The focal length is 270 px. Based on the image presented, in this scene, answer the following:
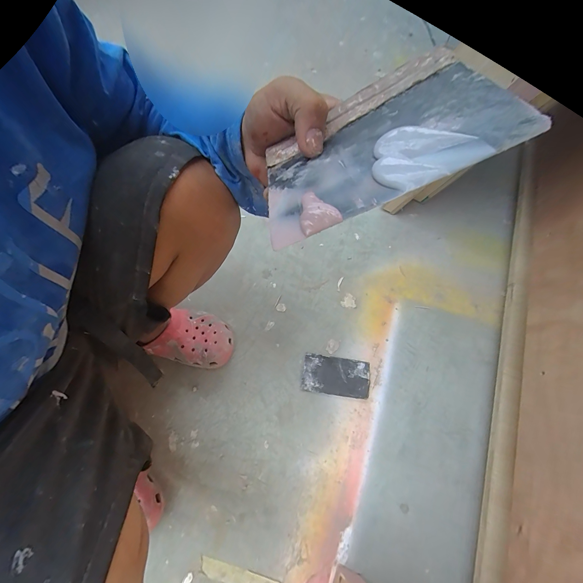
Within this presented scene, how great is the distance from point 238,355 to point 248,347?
2.6 centimetres

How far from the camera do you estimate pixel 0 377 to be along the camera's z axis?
0.210 meters

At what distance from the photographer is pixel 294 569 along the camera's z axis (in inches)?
18.08

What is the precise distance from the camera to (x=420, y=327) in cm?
62.8

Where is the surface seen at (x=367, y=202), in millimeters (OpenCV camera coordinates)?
(42, -48, 149)

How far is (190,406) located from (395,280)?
1.763ft

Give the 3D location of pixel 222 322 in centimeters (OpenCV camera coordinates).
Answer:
(-14.9, 6.6, 58.8)

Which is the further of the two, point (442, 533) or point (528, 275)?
point (528, 275)

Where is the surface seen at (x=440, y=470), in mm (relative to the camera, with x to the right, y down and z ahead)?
(284, 341, 520)

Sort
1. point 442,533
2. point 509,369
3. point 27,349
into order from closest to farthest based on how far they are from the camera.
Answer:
point 27,349 < point 442,533 < point 509,369

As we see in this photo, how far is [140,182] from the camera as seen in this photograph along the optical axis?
0.233 metres

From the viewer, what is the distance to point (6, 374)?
0.214 m

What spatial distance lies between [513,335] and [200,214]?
0.650 metres

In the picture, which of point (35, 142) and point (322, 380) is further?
point (322, 380)

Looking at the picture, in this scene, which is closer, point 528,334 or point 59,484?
point 59,484

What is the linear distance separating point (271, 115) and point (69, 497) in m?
0.334

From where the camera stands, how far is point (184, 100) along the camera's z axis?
265 millimetres

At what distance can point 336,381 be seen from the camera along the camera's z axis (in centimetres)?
57.4

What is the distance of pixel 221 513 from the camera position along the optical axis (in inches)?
18.99

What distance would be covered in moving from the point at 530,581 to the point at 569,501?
0.121 meters

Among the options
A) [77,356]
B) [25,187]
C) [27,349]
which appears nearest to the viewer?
[25,187]

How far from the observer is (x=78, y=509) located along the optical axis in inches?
8.59

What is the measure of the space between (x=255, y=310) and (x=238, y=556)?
436mm
